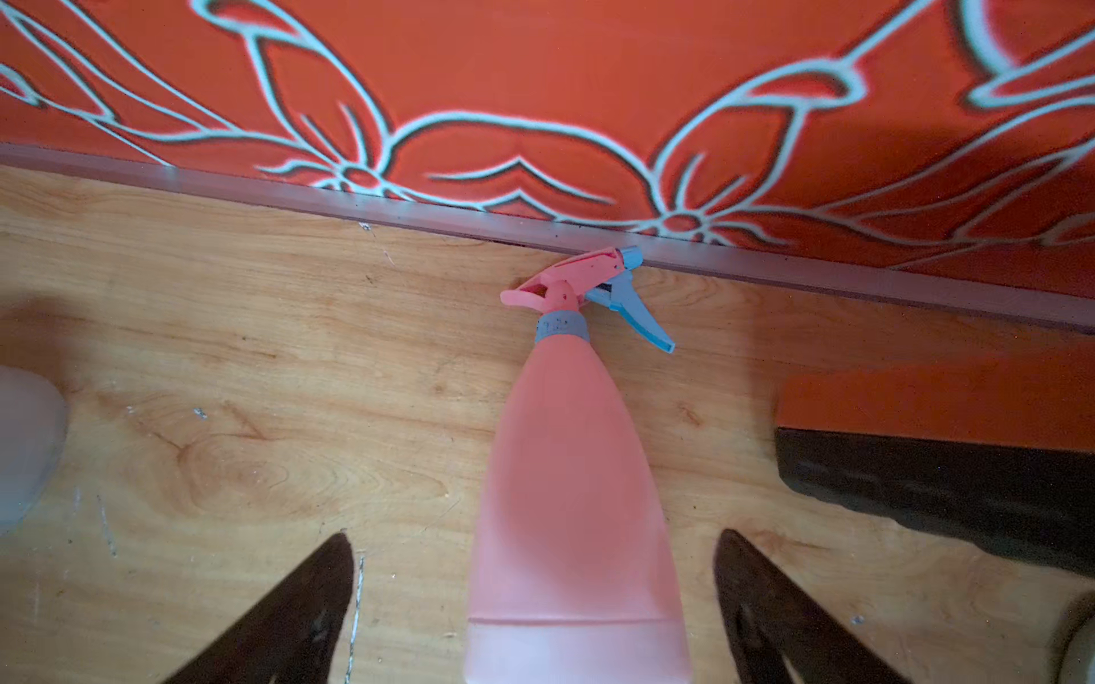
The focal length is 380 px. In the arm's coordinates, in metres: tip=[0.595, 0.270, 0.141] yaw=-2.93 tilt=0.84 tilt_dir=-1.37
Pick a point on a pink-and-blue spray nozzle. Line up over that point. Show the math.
Pink-and-blue spray nozzle: pixel (593, 285)
Spot straight below the gripper: (537, 536)
Offset right in the picture ≈ 0.034 m
Offset up in the picture ≈ 0.124 m
Picture right, in the arm's axes = (cos(yaw), sin(yaw)) = (cos(-2.93), sin(-2.93)) = (-0.978, -0.210)
Picture up, in the arm's axes = (-sin(yaw), cos(yaw)) = (0.210, -0.978)
Move = offset right × picture right + offset up × picture up = 0.034 × (-0.978, -0.210) + 0.124 × (0.210, -0.978) = (-0.007, -0.128) m
New position = tip + move = (0.595, 0.270) + (-0.007, -0.128) = (0.588, 0.142) m
Length of the move = √((-0.007)² + (-0.128)²) = 0.128 m
Lined up before moving (within 0.02 m)? 0.128 ≥ 0.02, so no
